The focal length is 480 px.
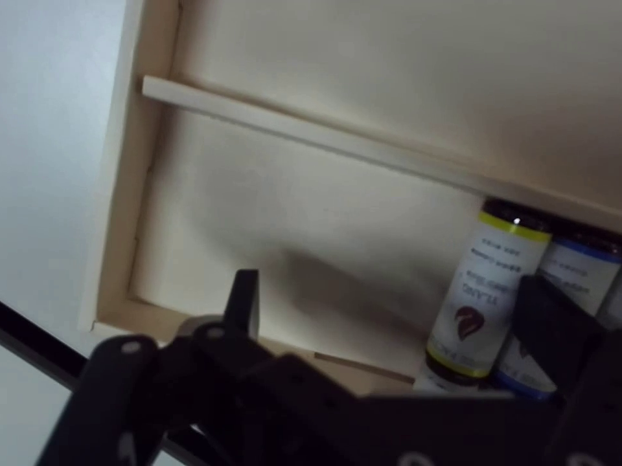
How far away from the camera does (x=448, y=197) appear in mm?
177

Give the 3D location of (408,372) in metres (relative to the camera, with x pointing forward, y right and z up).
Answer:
(0.197, 0.040, -0.058)

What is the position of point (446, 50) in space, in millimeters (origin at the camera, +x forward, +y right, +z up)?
(163, 46, 62)

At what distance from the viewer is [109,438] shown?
0.08 meters

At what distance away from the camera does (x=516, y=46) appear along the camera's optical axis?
0.16 meters

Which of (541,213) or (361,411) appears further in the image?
(541,213)

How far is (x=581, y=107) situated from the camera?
165mm

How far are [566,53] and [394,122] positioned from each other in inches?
2.36

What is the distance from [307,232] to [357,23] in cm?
7.7

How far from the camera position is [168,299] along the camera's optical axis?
195 mm

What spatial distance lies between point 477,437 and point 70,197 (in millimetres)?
171

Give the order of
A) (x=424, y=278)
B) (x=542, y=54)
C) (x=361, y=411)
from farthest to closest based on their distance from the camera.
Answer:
(x=424, y=278)
(x=542, y=54)
(x=361, y=411)

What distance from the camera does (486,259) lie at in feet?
0.54

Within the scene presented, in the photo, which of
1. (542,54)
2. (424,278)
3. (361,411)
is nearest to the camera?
(361,411)

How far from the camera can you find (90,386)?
0.09 metres

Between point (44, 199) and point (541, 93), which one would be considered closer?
point (541, 93)

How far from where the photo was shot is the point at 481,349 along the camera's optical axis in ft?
0.55

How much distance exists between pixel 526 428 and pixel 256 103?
0.435 ft

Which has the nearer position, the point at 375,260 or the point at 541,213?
the point at 541,213

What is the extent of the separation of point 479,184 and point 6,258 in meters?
0.19

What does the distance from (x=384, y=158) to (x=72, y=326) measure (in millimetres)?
150

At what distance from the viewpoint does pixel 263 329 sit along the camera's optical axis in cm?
19.6

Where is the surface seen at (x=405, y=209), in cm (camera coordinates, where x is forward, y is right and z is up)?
(17.9, 3.6, 0.9)
